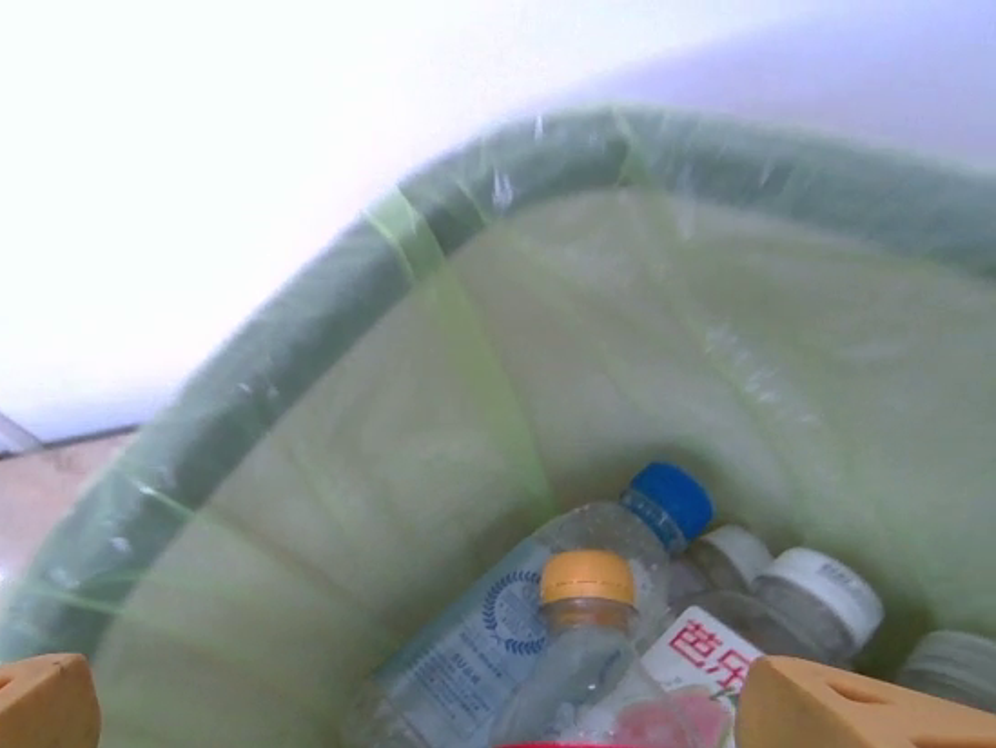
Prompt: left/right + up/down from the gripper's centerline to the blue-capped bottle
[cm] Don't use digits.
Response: zero centimetres right, then twelve centimetres down

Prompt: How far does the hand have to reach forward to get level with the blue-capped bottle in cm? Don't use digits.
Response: ten centimetres

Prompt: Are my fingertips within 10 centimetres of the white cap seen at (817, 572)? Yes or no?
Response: no

